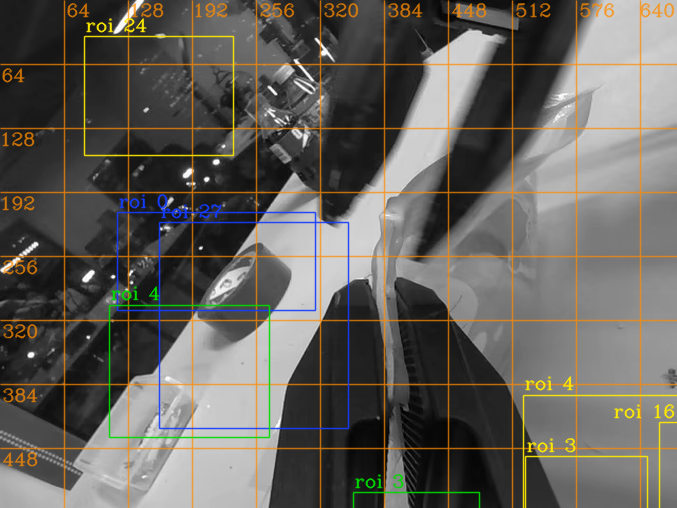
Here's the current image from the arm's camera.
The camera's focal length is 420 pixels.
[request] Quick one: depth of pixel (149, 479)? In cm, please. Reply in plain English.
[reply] The camera is 37.0 centimeters from pixel (149, 479).
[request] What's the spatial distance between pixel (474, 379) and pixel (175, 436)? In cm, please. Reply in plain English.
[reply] Around 39.9 centimeters.
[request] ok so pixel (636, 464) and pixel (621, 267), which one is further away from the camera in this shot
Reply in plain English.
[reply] The more distant is pixel (621, 267).
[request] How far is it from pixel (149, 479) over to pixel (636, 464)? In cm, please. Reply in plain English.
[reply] Roughly 37.8 centimeters.
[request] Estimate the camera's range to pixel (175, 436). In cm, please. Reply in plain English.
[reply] It's about 39.2 centimeters away.
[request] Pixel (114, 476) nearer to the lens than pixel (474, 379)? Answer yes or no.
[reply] no
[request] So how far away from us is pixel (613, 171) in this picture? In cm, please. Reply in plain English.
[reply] Estimated at 22.5 centimeters.
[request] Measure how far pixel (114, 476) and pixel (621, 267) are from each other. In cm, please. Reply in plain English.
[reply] I get 45.3 centimeters.
